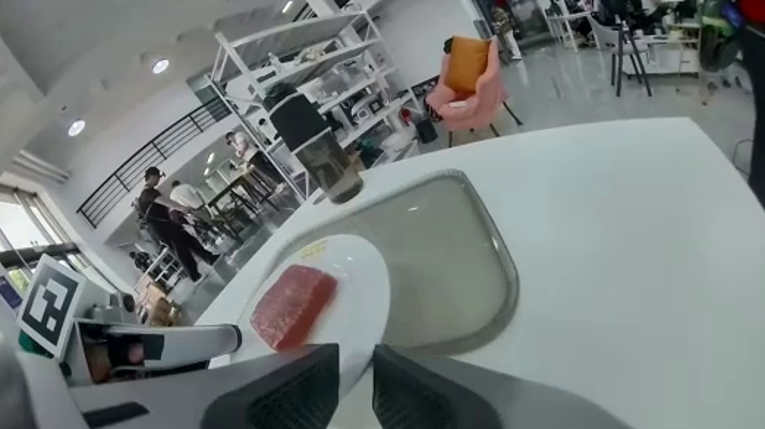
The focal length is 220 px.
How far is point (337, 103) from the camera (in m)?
1.972
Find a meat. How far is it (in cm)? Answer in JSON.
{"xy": [293, 305], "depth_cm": 13.8}
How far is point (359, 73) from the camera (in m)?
2.138
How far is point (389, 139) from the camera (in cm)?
288.7
